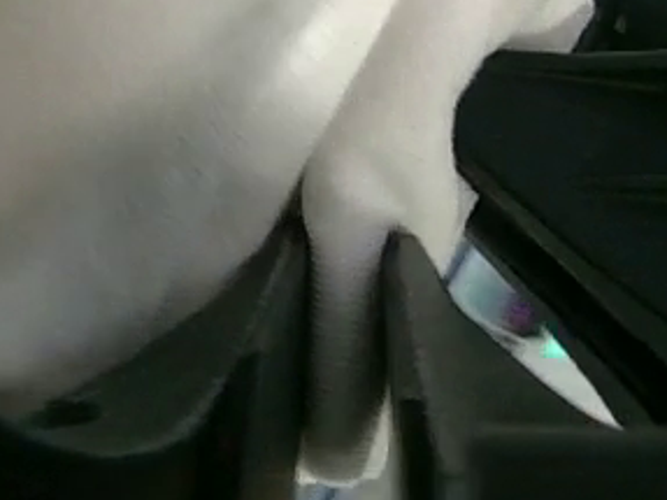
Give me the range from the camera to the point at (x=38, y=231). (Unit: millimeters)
97 millimeters.
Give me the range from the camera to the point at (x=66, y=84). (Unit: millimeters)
90 millimeters.
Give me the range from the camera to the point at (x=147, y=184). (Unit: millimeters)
108 millimeters.
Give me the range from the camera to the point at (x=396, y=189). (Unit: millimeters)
138 millimeters.
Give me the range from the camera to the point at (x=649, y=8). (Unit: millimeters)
398 millimeters.
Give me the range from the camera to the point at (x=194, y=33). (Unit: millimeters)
104 millimeters.
